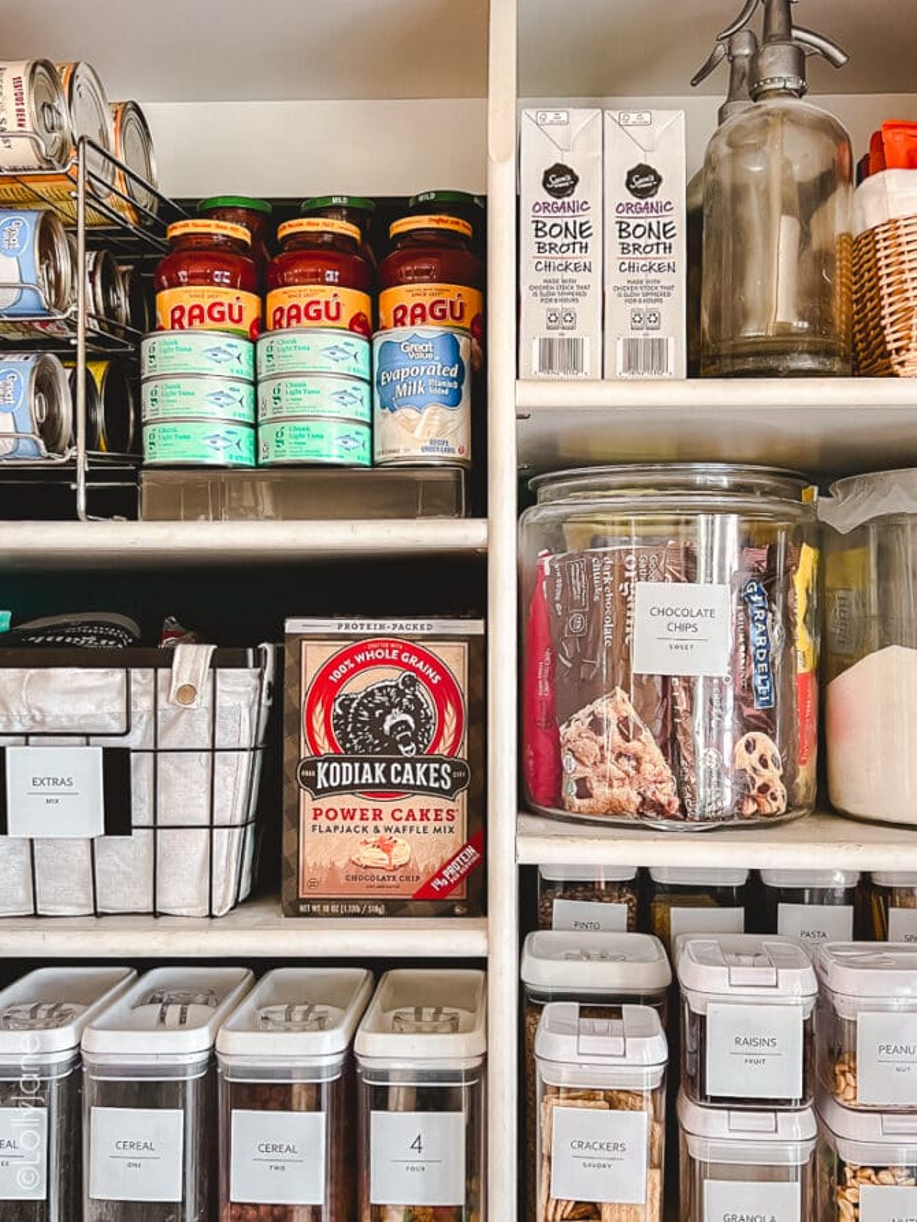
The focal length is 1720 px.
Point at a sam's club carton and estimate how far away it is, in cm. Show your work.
Pixel: (643, 245)
Opposite edges: (643, 111), (646, 377)
Span in the image = sqrt((646 - 643)^2 + (377 - 111)^2) = 266 px
Actual span: about 18.4 cm
Distance = focal length * actual span / span in the image = 1720 * 18.4 / 266 = 119.0 cm
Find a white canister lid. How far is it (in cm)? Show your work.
Pixel: (166, 1016)
Opposite edges: (84, 1053), (252, 977)
Span in the image = sqrt((252 - 84)^2 + (1053 - 977)^2) = 184 px
Actual span: about 13.5 cm
Distance = focal length * actual span / span in the image = 1720 * 13.5 / 184 = 126.2 cm
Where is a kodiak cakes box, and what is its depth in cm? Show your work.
Pixel: (385, 768)
Opposite edges: (382, 916), (385, 620)
Span in the image = sqrt((385 - 382)^2 + (916 - 620)^2) = 296 px
Actual span: about 21.2 cm
Distance = focal length * actual span / span in the image = 1720 * 21.2 / 296 = 123.2 cm
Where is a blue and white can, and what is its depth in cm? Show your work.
Pixel: (422, 396)
Opposite edges: (420, 327), (423, 464)
Span in the image = sqrt((423 - 420)^2 + (464 - 327)^2) = 137 px
Actual span: about 9.8 cm
Distance = focal length * actual span / span in the image = 1720 * 9.8 / 137 = 123.0 cm
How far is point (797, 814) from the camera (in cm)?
124.5
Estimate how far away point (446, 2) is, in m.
1.312
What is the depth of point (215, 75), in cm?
145.1
